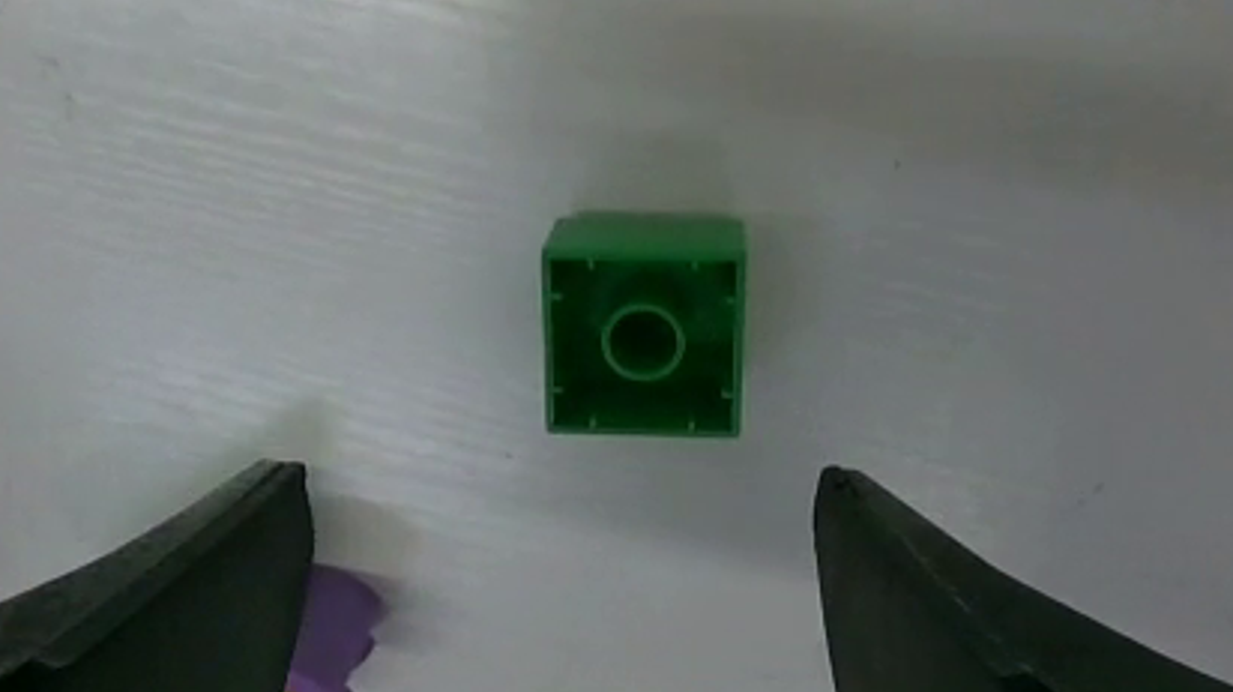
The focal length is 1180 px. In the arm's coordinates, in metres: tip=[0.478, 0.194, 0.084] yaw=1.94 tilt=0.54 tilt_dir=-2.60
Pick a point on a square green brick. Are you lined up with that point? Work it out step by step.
Square green brick: pixel (644, 322)
Spot straight below the gripper: (599, 363)
Error right in the picture: about 0.008 m
Error up in the picture: about 0.007 m
Picture right, in the arm's axes = (cos(yaw), sin(yaw)) = (cos(1.94), sin(1.94)) = (-0.361, 0.933)
Picture up, in the arm's axes = (-sin(yaw), cos(yaw)) = (-0.933, -0.361)
Move = error right * picture right + error up * picture up = 0.008 * (-0.361, 0.933) + 0.007 * (-0.933, -0.361) = (-0.009, 0.005) m
Goal = tip + move = (0.478, 0.194) + (-0.009, 0.005) = (0.469, 0.199) m
Length of the move = sqrt((-0.009)^2 + 0.005^2) = 0.010 m
Lined up (within 0.02 m)? 0.010 < 0.02, so yes
